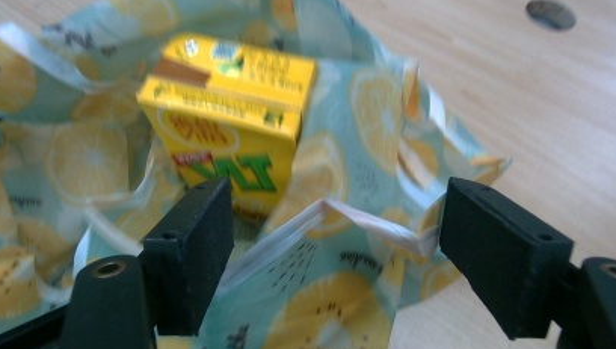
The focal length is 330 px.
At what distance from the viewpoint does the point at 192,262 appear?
0.231 ft

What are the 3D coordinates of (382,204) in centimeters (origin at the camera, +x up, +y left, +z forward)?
(-1.2, -3.0, 13.1)

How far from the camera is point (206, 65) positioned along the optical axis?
13.1 centimetres

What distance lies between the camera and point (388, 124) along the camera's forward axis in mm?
139

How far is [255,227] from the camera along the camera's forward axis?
0.21 m

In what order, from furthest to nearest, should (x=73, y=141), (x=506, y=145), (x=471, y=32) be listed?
(x=471, y=32) → (x=506, y=145) → (x=73, y=141)

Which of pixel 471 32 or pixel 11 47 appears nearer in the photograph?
pixel 11 47

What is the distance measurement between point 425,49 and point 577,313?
0.28 meters

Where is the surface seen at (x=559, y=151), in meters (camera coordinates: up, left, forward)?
(0.017, -0.194, 0.251)

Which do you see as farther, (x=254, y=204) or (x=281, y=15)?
(x=254, y=204)

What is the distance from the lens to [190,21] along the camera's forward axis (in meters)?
0.15

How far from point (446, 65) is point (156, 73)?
0.25 m

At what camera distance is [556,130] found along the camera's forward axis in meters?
0.26

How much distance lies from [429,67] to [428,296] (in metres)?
0.19

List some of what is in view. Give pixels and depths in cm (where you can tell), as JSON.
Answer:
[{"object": "bag", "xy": [329, 313]}, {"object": "grommet", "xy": [550, 12], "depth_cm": 32.9}, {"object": "carton", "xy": [230, 109], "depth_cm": 12.3}]

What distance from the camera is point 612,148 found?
255 mm

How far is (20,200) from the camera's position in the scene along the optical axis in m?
0.17

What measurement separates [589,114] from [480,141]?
105 mm
